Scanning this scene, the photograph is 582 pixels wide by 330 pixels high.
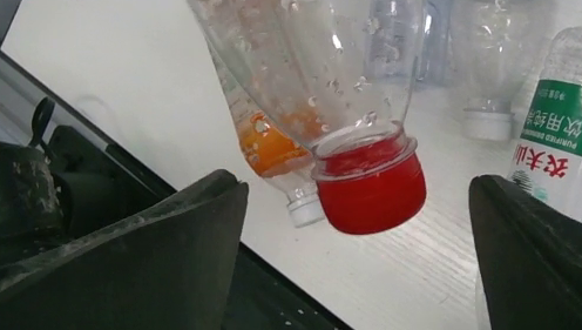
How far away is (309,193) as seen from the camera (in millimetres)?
365

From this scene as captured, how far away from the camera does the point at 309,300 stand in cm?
41.0

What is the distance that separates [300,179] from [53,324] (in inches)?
12.11

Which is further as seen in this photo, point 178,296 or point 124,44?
point 124,44

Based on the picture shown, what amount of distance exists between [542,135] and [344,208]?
7.74 inches

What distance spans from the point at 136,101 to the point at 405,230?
0.29 m

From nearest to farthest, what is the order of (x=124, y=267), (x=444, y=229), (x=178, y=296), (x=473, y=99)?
(x=124, y=267), (x=178, y=296), (x=473, y=99), (x=444, y=229)

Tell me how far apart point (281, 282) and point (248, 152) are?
120 mm

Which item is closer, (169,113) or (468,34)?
(468,34)

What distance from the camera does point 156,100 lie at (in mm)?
490

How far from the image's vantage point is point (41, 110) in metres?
0.55

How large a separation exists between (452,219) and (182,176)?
9.61 inches

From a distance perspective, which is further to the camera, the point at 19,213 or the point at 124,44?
the point at 124,44

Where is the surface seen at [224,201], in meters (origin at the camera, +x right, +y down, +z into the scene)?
(-0.017, 0.009, 0.139)

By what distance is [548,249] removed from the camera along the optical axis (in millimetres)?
87

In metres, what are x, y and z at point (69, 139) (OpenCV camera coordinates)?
(-0.215, -0.027, 0.533)

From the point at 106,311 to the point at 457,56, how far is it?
30.6 centimetres

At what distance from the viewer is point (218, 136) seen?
17.89 inches

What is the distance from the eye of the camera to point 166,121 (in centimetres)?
48.4

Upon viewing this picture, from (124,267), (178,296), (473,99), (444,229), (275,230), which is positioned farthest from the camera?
(275,230)

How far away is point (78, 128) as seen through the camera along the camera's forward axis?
537mm

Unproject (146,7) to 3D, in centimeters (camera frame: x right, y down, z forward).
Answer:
(-13.8, -15.2, 49.9)

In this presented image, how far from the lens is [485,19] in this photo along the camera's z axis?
0.31 m
